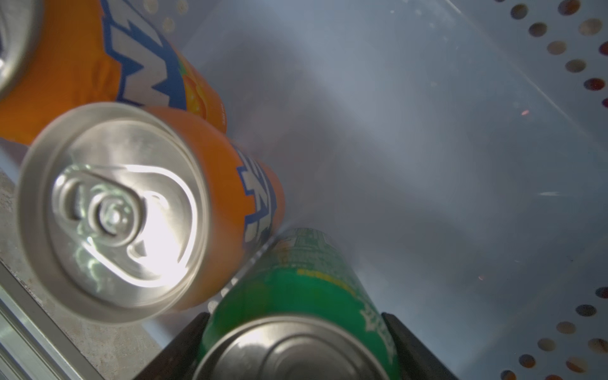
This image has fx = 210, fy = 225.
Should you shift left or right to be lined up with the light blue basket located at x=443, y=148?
Right
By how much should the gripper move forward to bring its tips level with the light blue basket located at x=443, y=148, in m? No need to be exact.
0.09 m
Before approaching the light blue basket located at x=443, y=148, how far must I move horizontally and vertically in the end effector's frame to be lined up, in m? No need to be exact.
0.11 m to the right, 0.05 m up
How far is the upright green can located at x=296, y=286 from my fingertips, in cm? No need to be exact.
4 cm
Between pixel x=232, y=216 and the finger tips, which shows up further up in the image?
Pixel x=232, y=216
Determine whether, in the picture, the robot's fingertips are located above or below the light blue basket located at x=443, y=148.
Below
